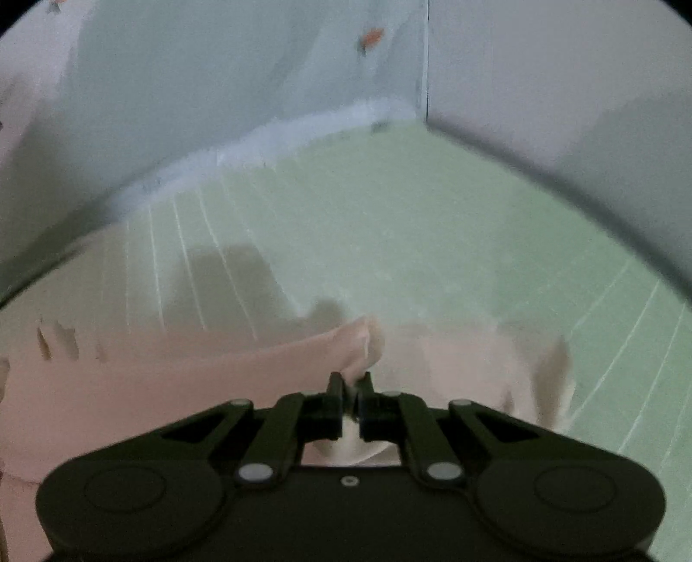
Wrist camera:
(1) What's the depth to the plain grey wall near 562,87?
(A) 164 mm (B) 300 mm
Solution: B
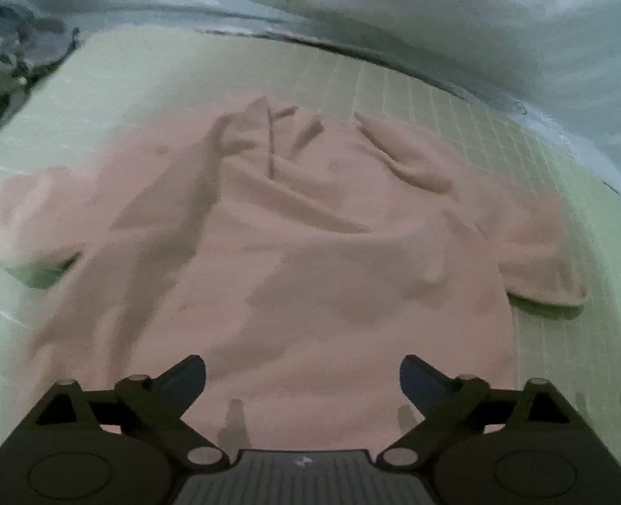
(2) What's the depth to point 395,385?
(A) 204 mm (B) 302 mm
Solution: A
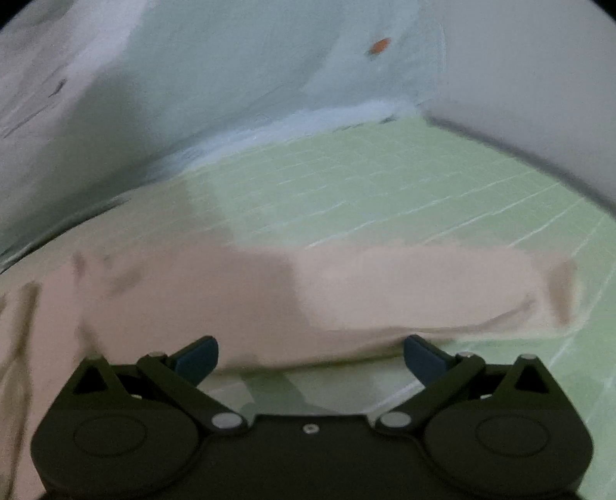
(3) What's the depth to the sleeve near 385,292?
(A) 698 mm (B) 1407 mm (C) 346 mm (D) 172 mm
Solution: D
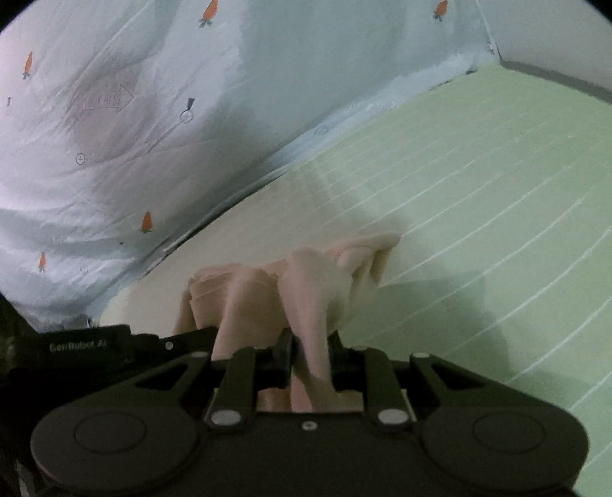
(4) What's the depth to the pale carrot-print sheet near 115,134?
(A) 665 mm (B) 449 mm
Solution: B
